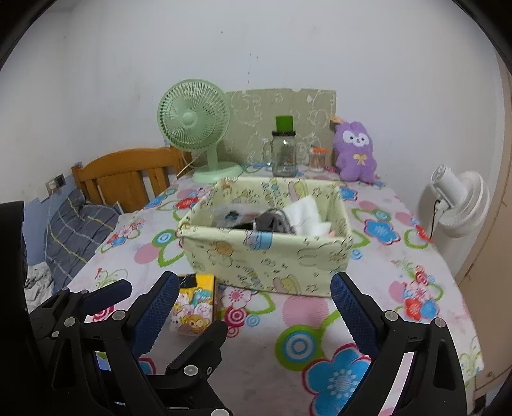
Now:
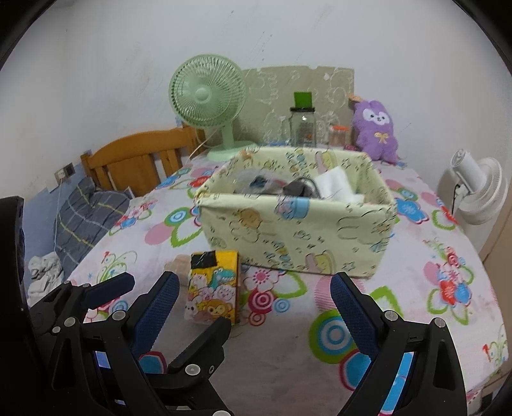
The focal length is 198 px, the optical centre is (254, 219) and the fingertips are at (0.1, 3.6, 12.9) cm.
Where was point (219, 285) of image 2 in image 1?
[198, 302]
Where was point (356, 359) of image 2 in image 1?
[318, 367]
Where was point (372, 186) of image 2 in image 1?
[336, 216]
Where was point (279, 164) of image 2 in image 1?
[255, 192]
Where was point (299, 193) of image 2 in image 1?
[269, 223]
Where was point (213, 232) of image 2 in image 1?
[194, 257]
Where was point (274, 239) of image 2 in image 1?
[245, 265]
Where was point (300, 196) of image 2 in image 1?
[267, 228]
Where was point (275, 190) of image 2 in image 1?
[247, 221]
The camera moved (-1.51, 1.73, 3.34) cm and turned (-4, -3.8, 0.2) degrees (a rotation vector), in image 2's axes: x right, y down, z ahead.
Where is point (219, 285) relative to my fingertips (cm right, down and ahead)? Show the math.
In image 1: (198, 302)
Lens distortion: small
Without the rotation = (198, 302) rotated by (4, 3.8, -0.2) degrees = (213, 285)
Disparity in x = 213 - 219 = -6 px, too small to triangulate
Estimated depth ≈ 17.6 cm
Right of the camera ≈ -3.3 cm
Down from the camera ≈ 6.2 cm
From the fingertips = (right, down, depth) - fingertips = (-3.3, 6.2, 17.6) - (0.1, 3.6, 12.9) = (-3.4, 2.6, 4.7) cm
Between the fingers? no
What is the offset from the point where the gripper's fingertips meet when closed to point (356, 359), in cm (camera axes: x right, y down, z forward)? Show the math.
In image 1: (318, 367)
Lens distortion: too large to triangulate
Estimated depth ≈ 12.5 cm
Right of the camera ≈ 9.2 cm
Down from the camera ≈ 12.6 cm
From the fingertips = (right, down, depth) - fingertips = (9.2, 12.6, 12.5) - (0.1, 3.6, 12.9) = (9.1, 9.0, -0.4) cm
Between the fingers? no
